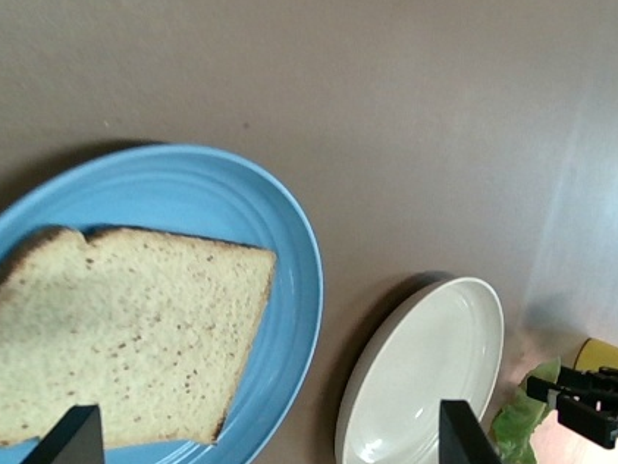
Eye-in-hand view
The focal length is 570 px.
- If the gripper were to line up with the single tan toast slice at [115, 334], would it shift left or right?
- left
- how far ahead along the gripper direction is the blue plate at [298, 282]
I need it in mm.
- 164 mm
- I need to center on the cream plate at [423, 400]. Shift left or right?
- right
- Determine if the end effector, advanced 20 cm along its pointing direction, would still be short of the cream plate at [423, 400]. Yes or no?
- yes
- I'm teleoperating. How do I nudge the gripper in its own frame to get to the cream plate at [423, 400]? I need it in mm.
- right by 107 mm; down by 136 mm; forward by 309 mm
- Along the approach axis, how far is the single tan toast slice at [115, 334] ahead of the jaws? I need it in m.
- 0.090 m
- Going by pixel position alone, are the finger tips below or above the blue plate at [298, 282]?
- below
